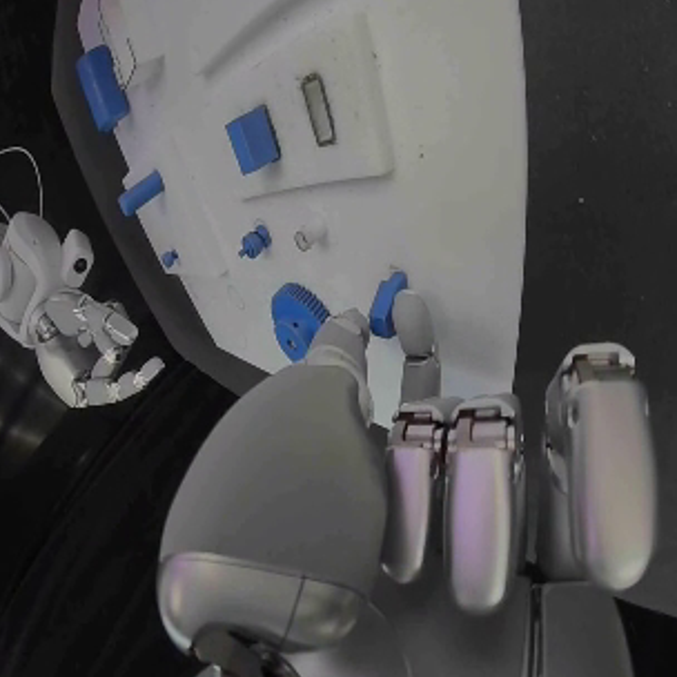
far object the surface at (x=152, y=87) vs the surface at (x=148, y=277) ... surface at (x=148, y=277)
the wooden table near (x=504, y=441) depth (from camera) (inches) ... no wooden table in this image
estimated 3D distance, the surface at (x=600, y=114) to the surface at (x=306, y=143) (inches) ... 4
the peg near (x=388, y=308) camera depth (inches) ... 5
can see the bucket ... NO
